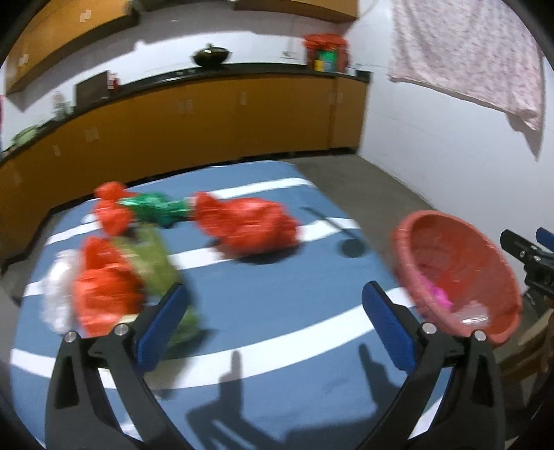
To centre the basket near (x=435, y=245) in view, should the wrist camera pan right or left?
=> right
Of the two sideways gaps around the basket near (x=435, y=245), is the gap to the left border the smaller one?
=> no
